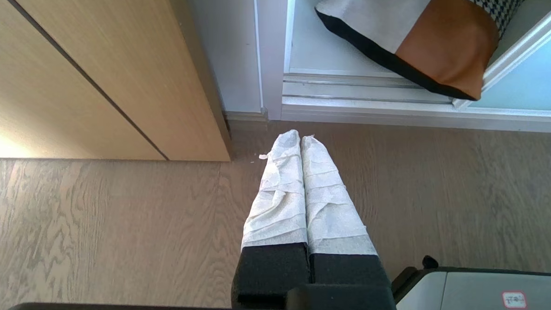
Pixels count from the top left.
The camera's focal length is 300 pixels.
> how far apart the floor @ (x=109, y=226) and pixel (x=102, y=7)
54 cm
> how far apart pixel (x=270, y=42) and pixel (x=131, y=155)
41 cm
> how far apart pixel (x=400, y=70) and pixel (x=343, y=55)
15 cm
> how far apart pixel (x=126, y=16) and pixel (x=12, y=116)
37 cm
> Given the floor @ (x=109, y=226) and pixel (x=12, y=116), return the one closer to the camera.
Pixel (x=12, y=116)
